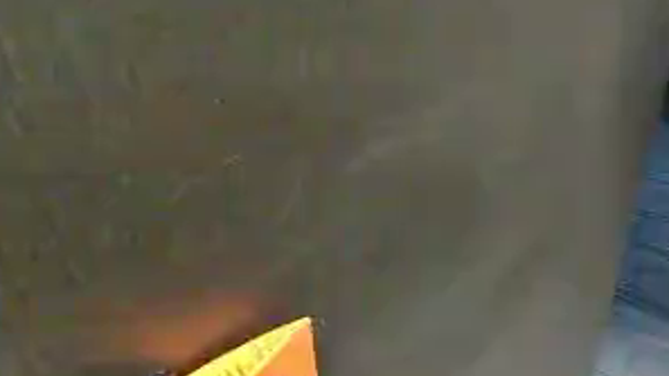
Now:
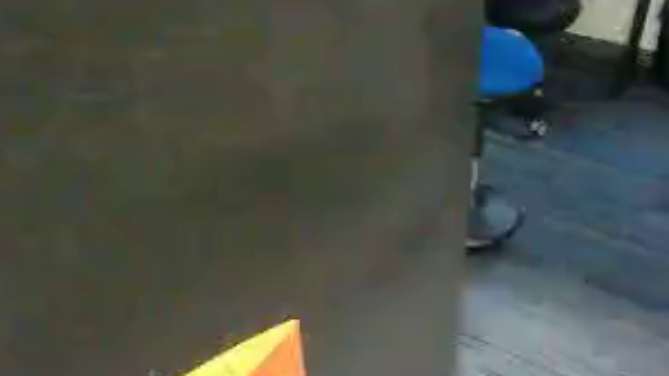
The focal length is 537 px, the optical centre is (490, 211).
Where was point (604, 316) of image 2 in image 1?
[637, 331]
